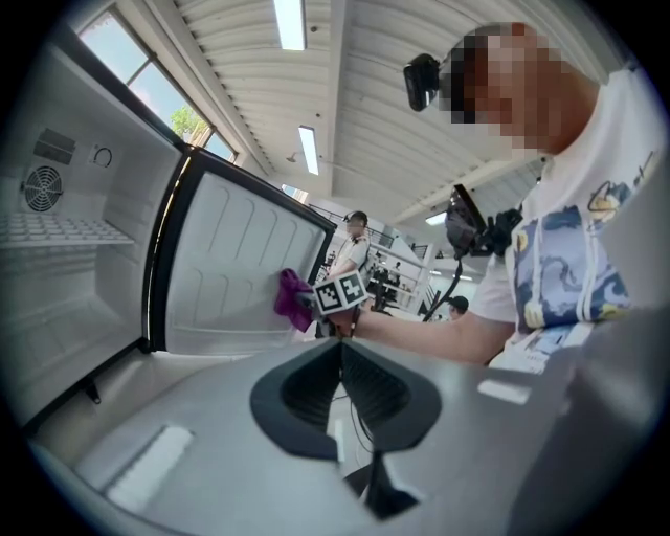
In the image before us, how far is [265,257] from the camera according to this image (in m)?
0.362

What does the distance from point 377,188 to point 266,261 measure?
126.95 inches

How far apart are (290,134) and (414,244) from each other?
13.484 ft

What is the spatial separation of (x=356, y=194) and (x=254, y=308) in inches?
147.98

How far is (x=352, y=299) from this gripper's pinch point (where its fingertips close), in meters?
0.188

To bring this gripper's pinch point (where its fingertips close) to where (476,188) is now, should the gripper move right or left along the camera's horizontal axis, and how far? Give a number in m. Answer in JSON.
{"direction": "right", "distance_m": 1.937}

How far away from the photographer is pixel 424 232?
12.752ft

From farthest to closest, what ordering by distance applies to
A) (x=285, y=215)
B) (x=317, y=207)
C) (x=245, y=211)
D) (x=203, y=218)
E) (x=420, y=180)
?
(x=317, y=207)
(x=420, y=180)
(x=285, y=215)
(x=245, y=211)
(x=203, y=218)

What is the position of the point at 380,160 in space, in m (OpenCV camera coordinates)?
(0.647, -1.614, 2.141)

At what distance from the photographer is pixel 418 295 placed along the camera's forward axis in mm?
3988

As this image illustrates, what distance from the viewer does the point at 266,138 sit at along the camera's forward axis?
239.0cm

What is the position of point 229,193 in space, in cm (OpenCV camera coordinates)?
(-22.3, -14.6, 26.7)

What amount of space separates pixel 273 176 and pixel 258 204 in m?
4.237

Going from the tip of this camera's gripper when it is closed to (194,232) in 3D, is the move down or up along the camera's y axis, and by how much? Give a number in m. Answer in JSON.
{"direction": "up", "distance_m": 0.114}

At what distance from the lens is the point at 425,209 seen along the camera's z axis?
9.107 feet

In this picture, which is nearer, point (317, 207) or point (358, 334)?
point (358, 334)

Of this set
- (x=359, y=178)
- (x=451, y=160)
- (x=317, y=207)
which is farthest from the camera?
(x=317, y=207)

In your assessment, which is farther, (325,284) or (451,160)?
(451,160)

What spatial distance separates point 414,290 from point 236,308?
14.567ft

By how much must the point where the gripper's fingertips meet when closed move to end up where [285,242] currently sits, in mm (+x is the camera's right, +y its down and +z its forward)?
(-145, -110, 278)

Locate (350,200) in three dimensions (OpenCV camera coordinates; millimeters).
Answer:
(281, -1585, 3717)

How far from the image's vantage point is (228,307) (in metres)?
0.318

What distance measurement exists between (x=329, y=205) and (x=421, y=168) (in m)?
2.609

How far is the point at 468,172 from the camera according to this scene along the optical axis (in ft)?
5.009

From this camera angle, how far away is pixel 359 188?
3.291 m

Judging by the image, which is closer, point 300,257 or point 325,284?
point 325,284

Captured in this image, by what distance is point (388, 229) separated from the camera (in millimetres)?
4280
